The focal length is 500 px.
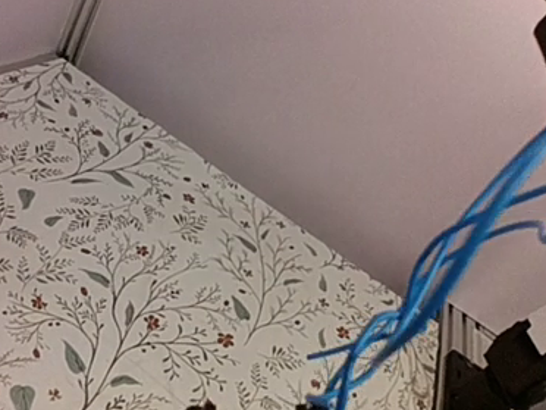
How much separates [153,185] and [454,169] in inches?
15.94

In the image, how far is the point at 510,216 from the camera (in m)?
0.677

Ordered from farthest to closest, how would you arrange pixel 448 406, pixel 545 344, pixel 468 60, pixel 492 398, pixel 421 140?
pixel 421 140
pixel 468 60
pixel 448 406
pixel 492 398
pixel 545 344

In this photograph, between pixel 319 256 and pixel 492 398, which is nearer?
pixel 492 398

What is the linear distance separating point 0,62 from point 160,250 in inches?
15.56

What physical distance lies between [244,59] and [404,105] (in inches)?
9.23

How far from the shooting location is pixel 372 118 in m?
0.672

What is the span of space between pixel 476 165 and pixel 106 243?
488 mm

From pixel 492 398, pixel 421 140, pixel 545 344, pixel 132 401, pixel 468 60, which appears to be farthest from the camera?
pixel 421 140

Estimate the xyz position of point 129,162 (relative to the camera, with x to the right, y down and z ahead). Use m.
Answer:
(-0.181, -0.053, 0.614)

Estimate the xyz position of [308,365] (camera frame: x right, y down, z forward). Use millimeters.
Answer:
(38, 168, 508)

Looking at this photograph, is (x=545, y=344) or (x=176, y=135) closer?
(x=545, y=344)

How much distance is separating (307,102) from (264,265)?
24.2 centimetres

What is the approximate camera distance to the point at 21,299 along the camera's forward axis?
0.385m

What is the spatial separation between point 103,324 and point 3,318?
0.089 meters

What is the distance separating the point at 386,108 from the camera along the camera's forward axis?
0.661m

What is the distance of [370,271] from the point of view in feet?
2.506

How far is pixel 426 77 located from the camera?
0.628m

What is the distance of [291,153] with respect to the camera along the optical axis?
72.8 centimetres

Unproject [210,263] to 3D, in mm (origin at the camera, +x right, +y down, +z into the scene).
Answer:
(-69, 65, 549)

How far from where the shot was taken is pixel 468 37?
1.935 feet

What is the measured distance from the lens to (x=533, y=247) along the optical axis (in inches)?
26.95

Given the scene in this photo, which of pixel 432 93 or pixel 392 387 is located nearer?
pixel 392 387
